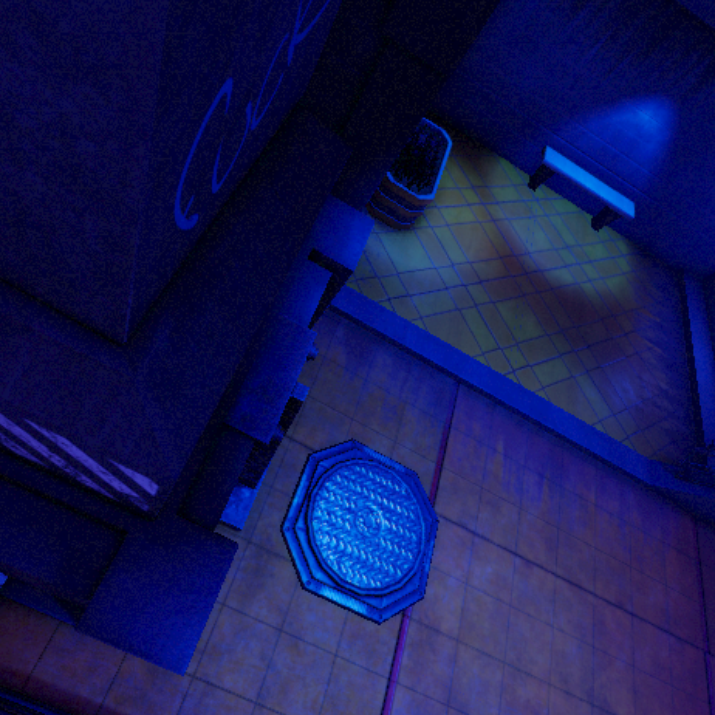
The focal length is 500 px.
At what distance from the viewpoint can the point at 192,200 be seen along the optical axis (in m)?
1.64

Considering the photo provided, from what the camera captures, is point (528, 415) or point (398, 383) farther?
point (528, 415)

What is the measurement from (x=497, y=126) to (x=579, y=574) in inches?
361

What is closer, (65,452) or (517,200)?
(65,452)

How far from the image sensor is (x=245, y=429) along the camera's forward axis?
343 cm

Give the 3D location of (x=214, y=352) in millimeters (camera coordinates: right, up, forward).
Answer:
(-677, 23, 2265)

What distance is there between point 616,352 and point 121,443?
408 inches

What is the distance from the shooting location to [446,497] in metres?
7.08

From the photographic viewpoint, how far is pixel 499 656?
6338 mm

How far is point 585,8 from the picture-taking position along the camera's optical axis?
9510mm

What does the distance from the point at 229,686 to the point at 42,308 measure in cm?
468

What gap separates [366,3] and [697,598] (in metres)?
9.60

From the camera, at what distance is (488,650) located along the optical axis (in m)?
6.31

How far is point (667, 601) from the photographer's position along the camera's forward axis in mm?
8053

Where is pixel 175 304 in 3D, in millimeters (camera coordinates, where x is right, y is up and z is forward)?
(-780, 226, 2050)

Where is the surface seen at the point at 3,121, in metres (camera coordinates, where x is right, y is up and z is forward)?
(-0.83, 0.55, 1.09)

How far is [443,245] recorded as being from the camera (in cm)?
950

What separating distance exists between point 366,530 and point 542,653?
2.90 m

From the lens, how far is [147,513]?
2.64m

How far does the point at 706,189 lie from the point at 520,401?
277 inches

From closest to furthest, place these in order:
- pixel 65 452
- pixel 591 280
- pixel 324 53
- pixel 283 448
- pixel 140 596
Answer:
pixel 65 452
pixel 140 596
pixel 324 53
pixel 283 448
pixel 591 280

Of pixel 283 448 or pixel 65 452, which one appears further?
pixel 283 448

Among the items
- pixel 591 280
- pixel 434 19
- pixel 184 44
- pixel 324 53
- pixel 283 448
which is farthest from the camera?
pixel 591 280
